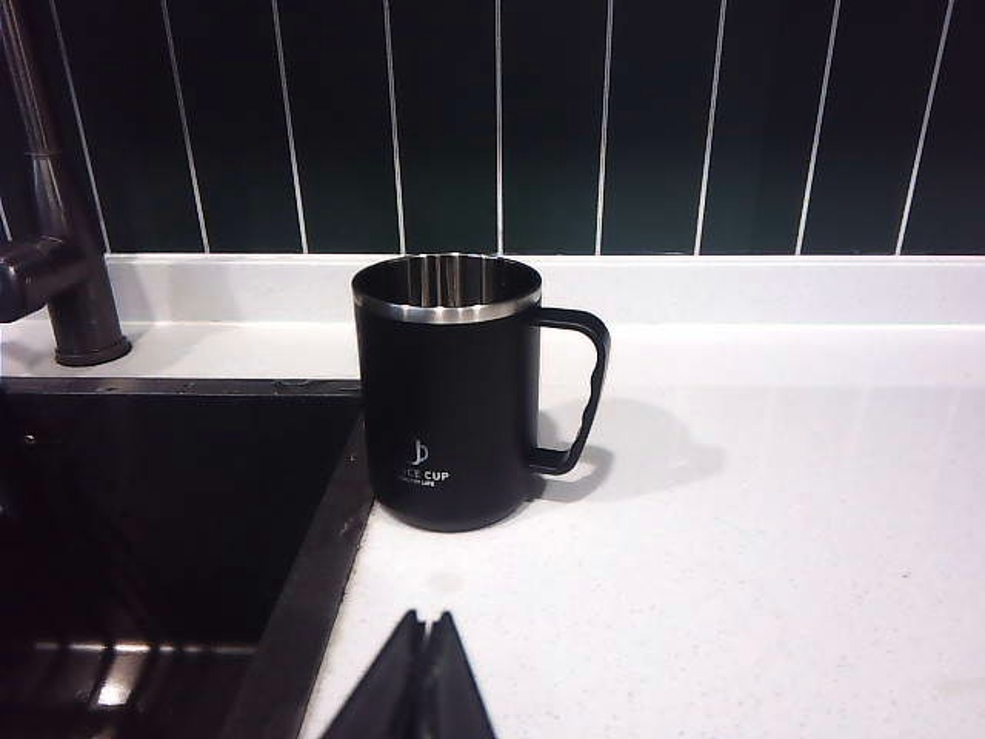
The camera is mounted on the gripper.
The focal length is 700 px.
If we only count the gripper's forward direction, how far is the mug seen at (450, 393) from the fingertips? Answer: 18.0 centimeters
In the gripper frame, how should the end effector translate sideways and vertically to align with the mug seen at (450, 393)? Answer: 1.6 centimeters to the left, then 8.0 centimeters down
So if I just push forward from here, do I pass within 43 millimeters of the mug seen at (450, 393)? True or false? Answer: false
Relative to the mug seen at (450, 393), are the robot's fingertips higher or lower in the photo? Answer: lower
